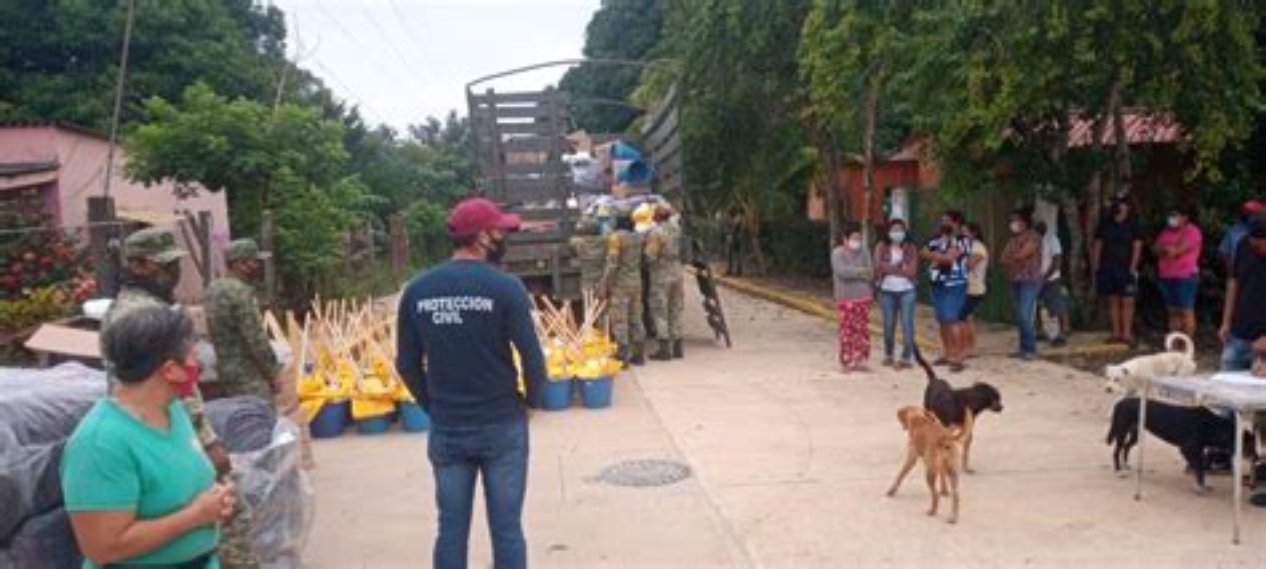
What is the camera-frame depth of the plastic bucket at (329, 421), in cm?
894.5
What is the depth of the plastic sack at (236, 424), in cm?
505.1
